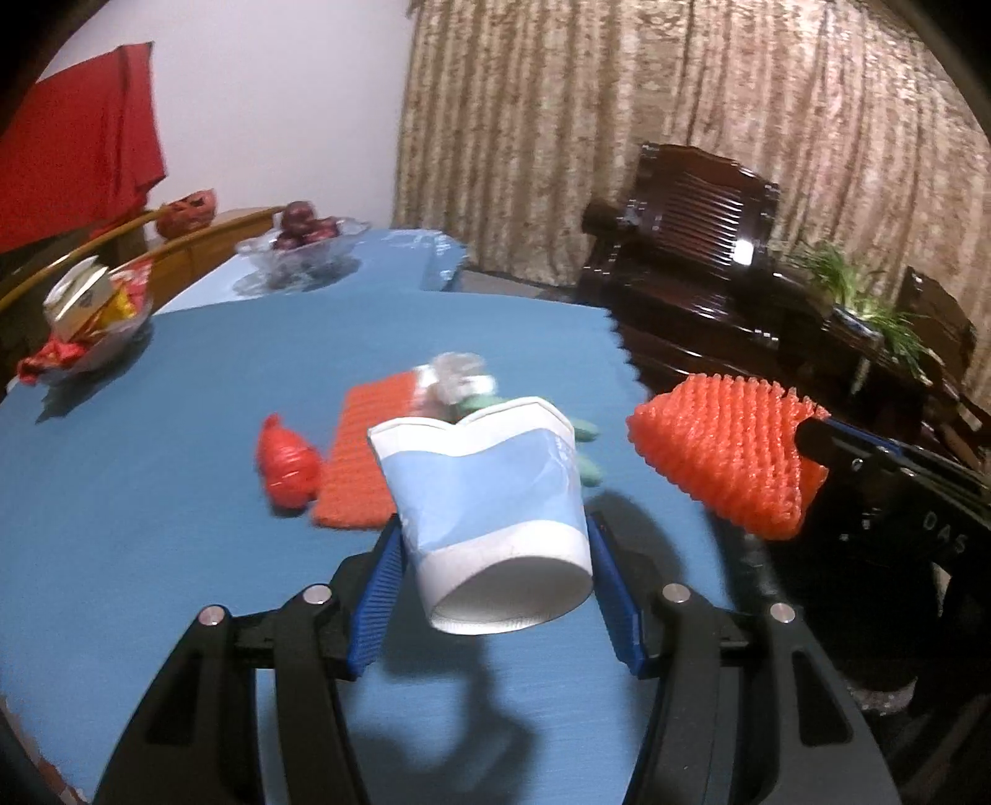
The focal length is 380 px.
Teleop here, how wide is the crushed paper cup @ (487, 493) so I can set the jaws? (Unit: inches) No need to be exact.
Probably around 2 in.
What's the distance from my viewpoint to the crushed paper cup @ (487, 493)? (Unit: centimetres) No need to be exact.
Approximately 11 cm.
